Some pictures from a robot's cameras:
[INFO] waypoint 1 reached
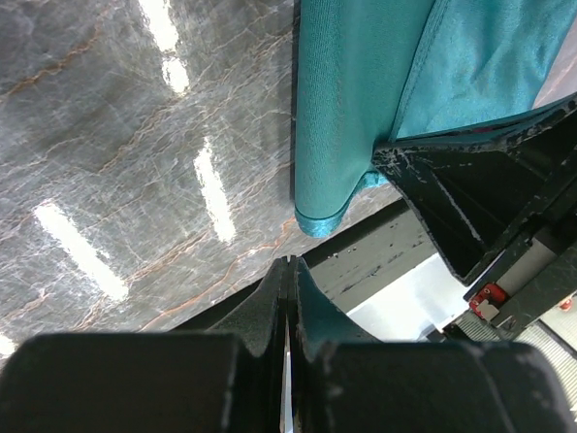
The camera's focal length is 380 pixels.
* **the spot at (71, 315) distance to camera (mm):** 165
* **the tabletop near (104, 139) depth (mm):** 121
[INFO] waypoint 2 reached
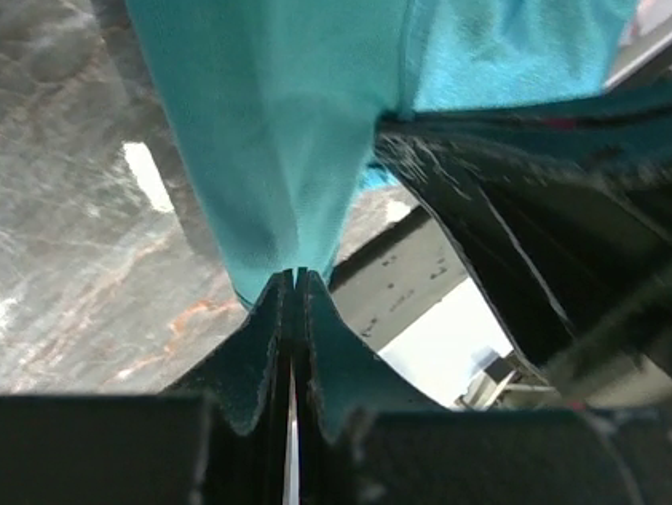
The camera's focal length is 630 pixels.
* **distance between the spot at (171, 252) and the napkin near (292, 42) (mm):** 66
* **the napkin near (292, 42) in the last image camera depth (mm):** 137
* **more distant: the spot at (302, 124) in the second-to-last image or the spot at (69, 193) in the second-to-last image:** spot at (302, 124) in the second-to-last image
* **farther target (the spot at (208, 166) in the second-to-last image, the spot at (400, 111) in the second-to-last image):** spot at (400, 111) in the second-to-last image
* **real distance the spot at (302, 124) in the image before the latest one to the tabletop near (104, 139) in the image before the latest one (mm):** 73
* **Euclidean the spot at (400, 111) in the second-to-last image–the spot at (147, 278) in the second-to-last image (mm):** 144
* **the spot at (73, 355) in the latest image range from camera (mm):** 172
